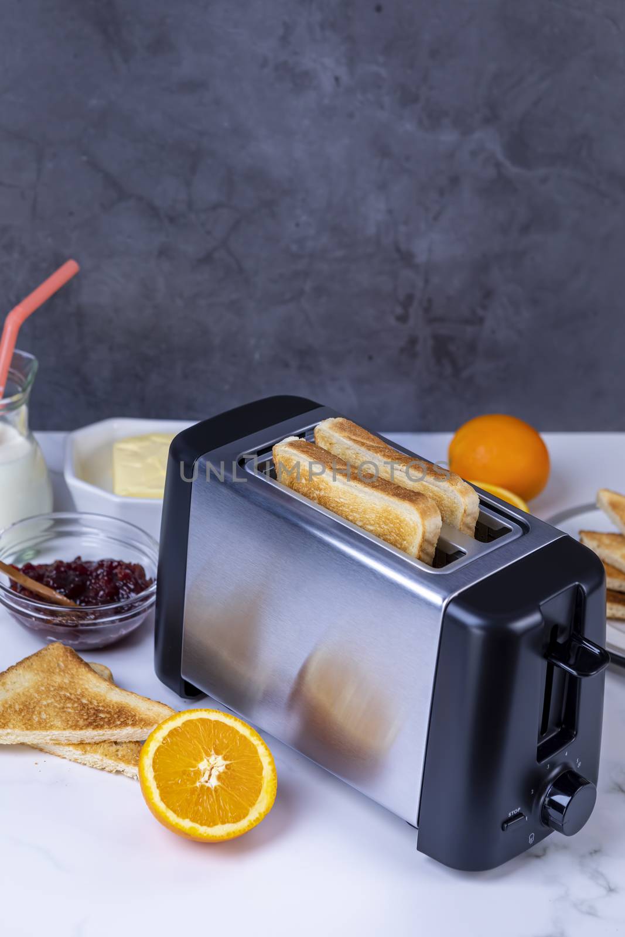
**How long is the stainless steel toaster @ (388, 644) from one end to the other? Round it.**
Approximately 28 cm

**I need the width of the halved orange @ (207, 775). Round it.**
Approximately 7 cm

**Length of the whole orange @ (501, 454)? Round it.**
Approximately 7 cm

**camera to the white butter dish @ (100, 471) distance pls
Round it.**
Approximately 120 cm

**How far does the stainless steel toaster @ (388, 644) lie from the point of view of this shot? Round it.**
Approximately 86 cm

